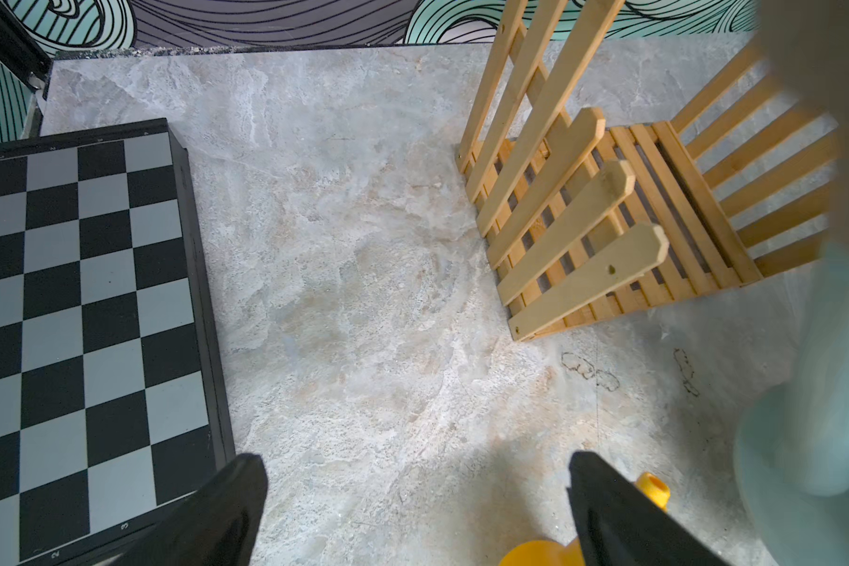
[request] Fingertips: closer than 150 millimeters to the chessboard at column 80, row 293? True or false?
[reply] False
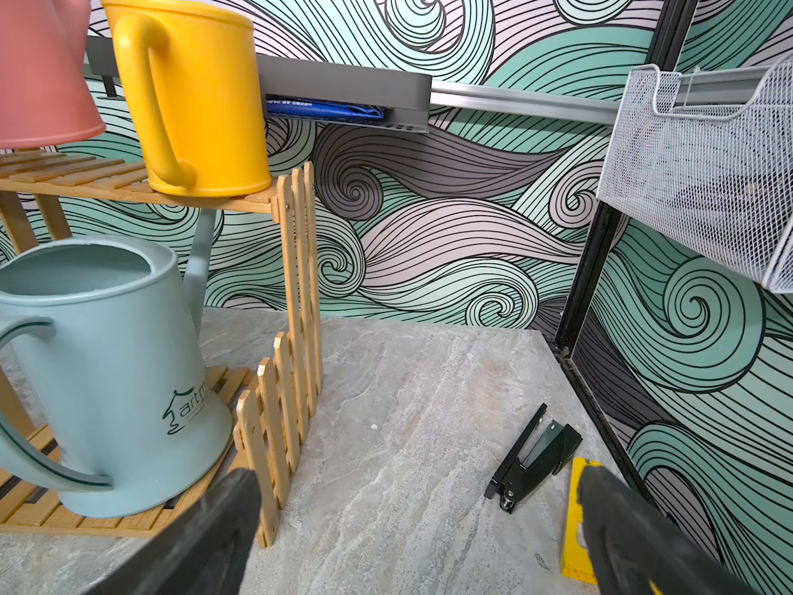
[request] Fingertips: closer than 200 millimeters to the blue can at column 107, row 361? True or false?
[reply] False
